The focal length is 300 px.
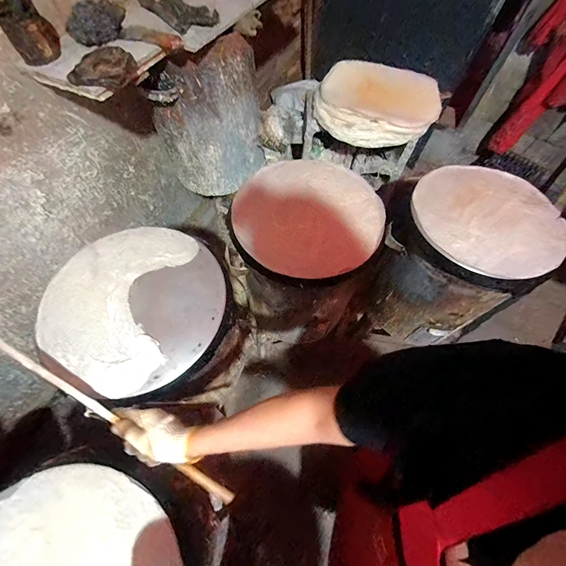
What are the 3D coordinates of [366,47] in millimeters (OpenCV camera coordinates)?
(474, -1344, 1720)

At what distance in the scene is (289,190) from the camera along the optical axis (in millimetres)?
784

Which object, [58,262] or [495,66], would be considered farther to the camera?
[495,66]

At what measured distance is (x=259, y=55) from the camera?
166.6 cm

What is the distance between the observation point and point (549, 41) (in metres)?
1.324

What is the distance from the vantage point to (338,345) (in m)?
1.419

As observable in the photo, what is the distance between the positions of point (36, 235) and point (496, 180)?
1.382m

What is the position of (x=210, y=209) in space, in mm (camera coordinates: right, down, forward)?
(-387, -395, 1618)

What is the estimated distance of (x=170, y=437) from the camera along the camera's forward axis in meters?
0.470

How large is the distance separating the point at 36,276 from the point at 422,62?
1.964m

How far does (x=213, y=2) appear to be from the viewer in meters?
0.832

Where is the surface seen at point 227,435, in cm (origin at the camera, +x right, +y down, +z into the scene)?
(-8.2, 22.5, 44.5)

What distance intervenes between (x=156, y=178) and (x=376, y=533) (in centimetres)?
137.3

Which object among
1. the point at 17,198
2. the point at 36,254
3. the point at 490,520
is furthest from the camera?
the point at 36,254

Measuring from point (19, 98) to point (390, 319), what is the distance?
1259mm

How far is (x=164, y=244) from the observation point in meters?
0.696

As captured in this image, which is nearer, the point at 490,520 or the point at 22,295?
the point at 490,520

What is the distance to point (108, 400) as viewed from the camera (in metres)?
0.539

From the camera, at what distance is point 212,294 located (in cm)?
64.0

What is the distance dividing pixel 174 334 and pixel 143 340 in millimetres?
56

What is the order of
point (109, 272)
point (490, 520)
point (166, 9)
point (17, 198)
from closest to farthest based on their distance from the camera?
point (490, 520) < point (109, 272) < point (166, 9) < point (17, 198)

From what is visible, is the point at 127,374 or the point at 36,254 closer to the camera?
the point at 127,374

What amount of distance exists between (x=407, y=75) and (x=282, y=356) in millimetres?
1186
